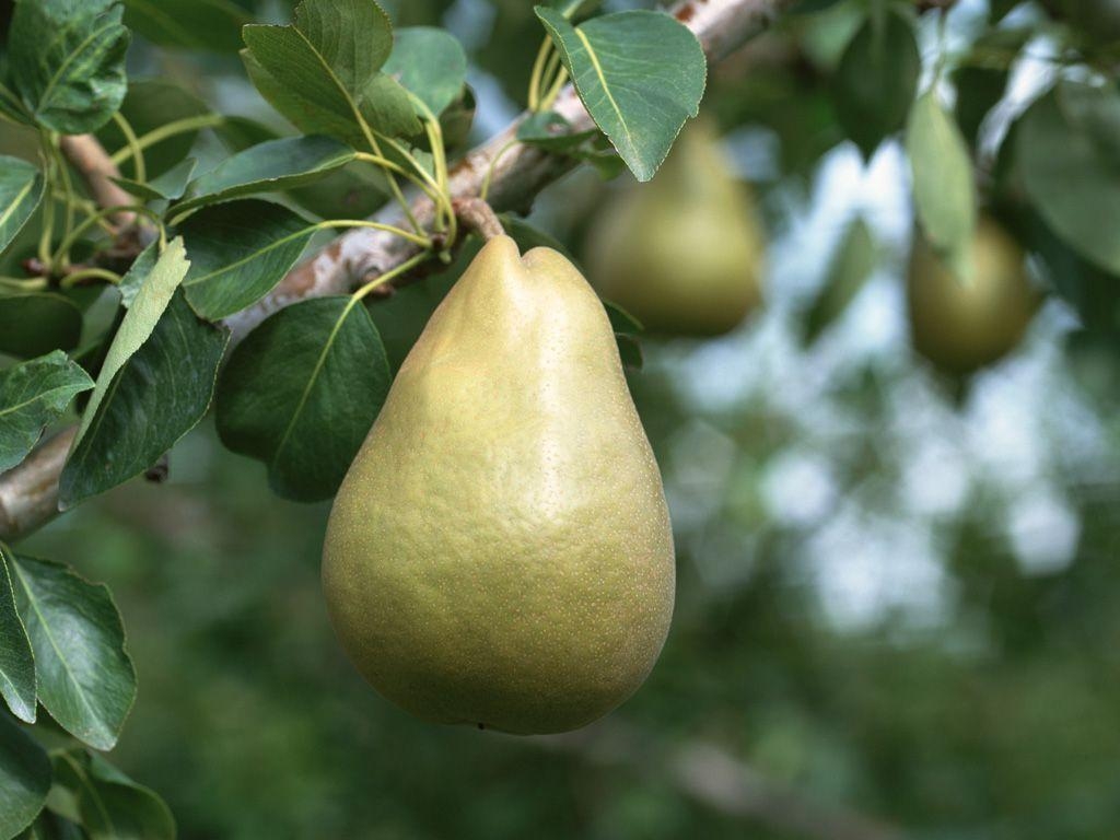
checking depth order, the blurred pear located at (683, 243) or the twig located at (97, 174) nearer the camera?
The twig is closer.

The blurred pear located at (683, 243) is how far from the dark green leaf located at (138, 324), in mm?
About 416 mm apart.

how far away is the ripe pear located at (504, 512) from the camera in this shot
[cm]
Approximately 40.1 cm.

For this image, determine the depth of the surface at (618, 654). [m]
Around 0.409 m.

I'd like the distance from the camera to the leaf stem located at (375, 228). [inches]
Depth: 18.0 in.

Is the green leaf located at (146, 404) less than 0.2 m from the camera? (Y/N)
N

